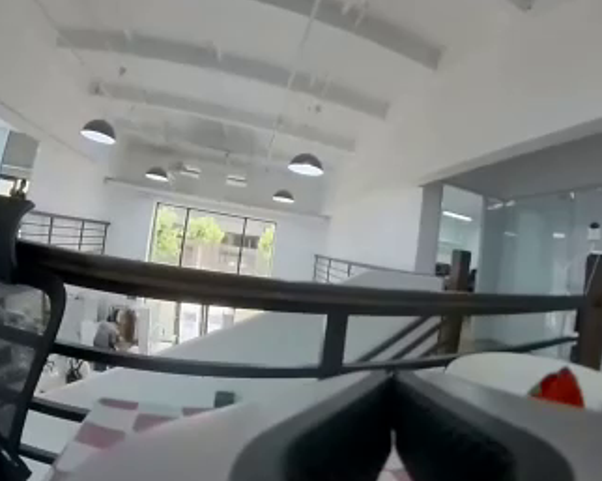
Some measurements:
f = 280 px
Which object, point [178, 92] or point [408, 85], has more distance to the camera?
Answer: point [178, 92]
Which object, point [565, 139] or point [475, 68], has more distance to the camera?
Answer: point [475, 68]
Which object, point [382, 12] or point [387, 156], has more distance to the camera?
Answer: point [387, 156]
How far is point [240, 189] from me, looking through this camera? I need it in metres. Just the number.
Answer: 6.20
